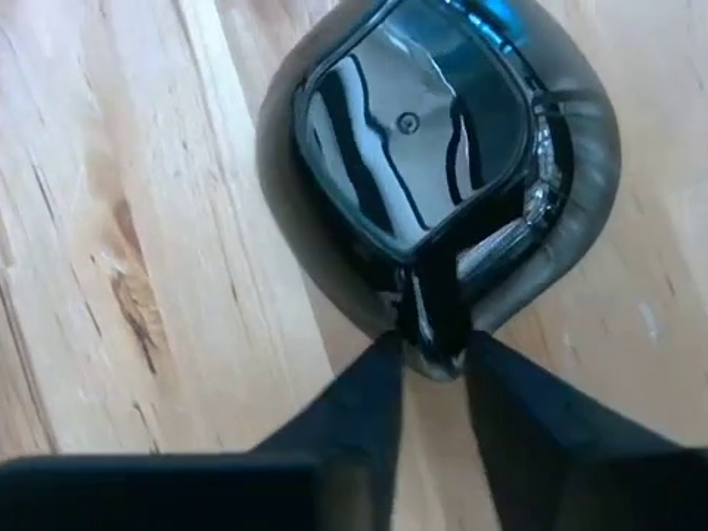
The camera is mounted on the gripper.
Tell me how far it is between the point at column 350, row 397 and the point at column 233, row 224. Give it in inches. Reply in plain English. Measured in 3D, the distance from the point at column 350, row 397 to the point at column 233, row 224 is 3in.
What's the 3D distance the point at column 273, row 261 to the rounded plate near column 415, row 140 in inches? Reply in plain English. A straight line from the point at column 273, row 261 to the rounded plate near column 415, row 140 would be 2in long.
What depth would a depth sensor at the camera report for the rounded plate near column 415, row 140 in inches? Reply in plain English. The camera is separated from the rounded plate near column 415, row 140 by 4in.
